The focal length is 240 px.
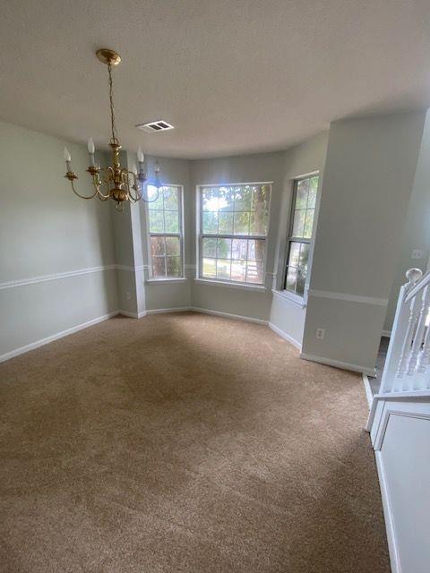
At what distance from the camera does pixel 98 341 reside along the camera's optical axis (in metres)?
3.17

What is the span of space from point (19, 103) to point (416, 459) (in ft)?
11.7

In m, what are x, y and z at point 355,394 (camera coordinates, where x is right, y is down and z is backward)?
(1.30, 1.00, -2.26)

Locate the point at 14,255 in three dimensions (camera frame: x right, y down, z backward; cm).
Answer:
(-220, -34, -267)

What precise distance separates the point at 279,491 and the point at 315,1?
2469 millimetres

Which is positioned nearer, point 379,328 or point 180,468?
point 180,468

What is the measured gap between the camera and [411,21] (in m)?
1.17

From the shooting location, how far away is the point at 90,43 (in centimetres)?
134

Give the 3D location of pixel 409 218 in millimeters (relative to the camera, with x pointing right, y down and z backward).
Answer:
(2443, -848, -3051)

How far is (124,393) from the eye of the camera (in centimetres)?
221

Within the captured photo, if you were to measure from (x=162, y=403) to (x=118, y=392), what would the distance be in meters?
0.45

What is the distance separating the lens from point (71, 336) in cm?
331

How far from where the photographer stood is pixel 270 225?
11.4 feet

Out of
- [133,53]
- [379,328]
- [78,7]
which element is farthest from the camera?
[379,328]

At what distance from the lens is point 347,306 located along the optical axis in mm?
2553

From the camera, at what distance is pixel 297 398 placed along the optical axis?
2.19m

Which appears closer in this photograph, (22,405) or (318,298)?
(22,405)

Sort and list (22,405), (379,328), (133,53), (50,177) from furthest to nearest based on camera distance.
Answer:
(50,177), (379,328), (22,405), (133,53)

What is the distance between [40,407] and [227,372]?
5.47 ft

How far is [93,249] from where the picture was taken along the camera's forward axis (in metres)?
3.56

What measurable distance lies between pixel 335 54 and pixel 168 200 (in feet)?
9.40

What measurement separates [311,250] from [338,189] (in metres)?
0.71

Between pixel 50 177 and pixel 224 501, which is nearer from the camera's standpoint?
pixel 224 501
